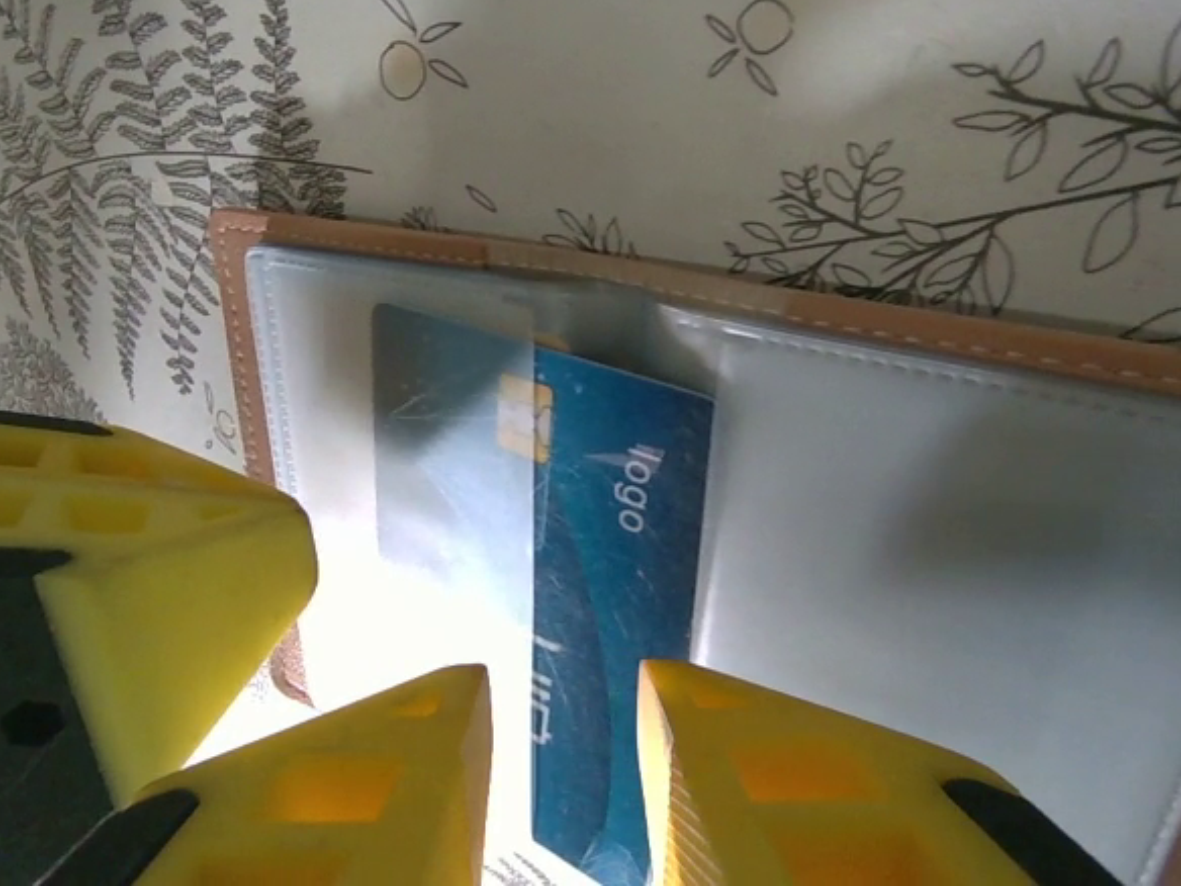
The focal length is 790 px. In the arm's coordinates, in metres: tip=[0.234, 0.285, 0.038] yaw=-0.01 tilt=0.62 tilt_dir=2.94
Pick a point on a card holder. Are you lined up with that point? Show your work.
Card holder: pixel (951, 530)
Spot straight below the gripper: (628, 638)
Gap right in the image ≈ 0.036 m
Gap up in the image ≈ 0.023 m
Image right, in the arm's axes = (cos(yaw), sin(yaw)) = (cos(-0.01), sin(-0.01)) = (1.000, -0.010)
Image up, in the arm's axes = (-sin(yaw), cos(yaw)) = (0.010, 1.000)
Move = gap right × image right + gap up × image up = 0.036 × (1.000, -0.010) + 0.023 × (0.010, 1.000) = (0.036, 0.023) m
Target = tip + move = (0.234, 0.285) + (0.036, 0.023) = (0.270, 0.308) m
Distance to move = √(0.036² + 0.023²) = 0.043 m
Lined up (within 0.02 m)? 0.043 ≥ 0.02, so no
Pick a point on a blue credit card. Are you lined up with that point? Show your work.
Blue credit card: pixel (615, 441)
Spot straight below the gripper: (628, 638)
Gap right in the image ≈ -0.001 m
Gap up in the image ≈ 0.028 m
Image right, in the arm's axes = (cos(yaw), sin(yaw)) = (cos(-0.01), sin(-0.01)) = (1.000, -0.010)
Image up, in the arm's axes = (-sin(yaw), cos(yaw)) = (0.010, 1.000)
Move = gap right × image right + gap up × image up = -0.001 × (1.000, -0.010) + 0.028 × (0.010, 1.000) = (-0.001, 0.028) m
Target = tip + move = (0.234, 0.285) + (-0.001, 0.028) = (0.233, 0.313) m
Distance to move = √((-0.001)² + 0.028²) = 0.028 m
Lined up (within 0.02 m)? 0.028 ≥ 0.02, so no
